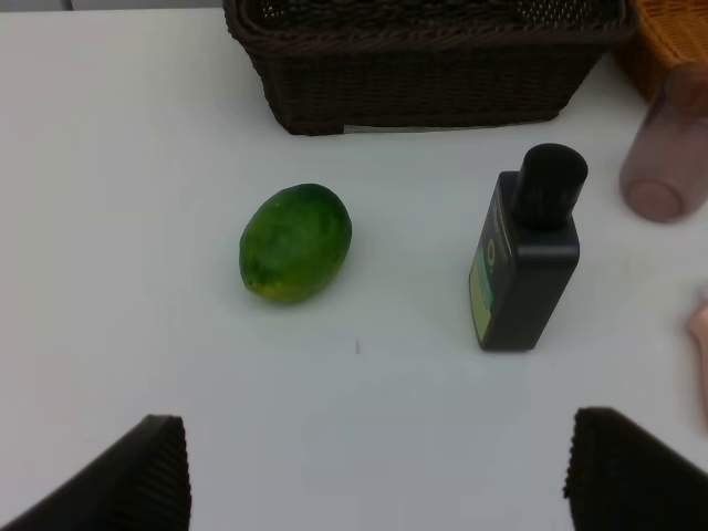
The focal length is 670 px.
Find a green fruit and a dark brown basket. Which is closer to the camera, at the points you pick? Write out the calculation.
Green fruit: pixel (295, 240), depth ≈ 39.3 cm
Dark brown basket: pixel (379, 63), depth ≈ 46.3 cm
Comparison: 39.3 < 46.3
Closer to the camera: green fruit
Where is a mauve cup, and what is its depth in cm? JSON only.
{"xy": [665, 170], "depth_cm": 46.5}
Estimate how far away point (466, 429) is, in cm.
40.0
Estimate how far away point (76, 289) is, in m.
0.438
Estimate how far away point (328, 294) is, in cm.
44.8
